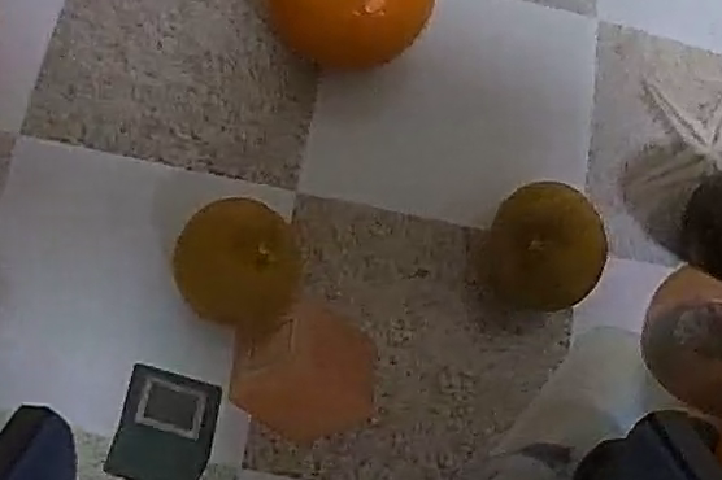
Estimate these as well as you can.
I'm about to grab the small brownish-yellow round fruit at (233, 262). How wide is it? I need it in cm. Leave out the unit.
2.5
Find the distance between the small brownish-yellow round fruit at (233, 262) and the camera. I need it in cm. Leave out the unit.
15.0
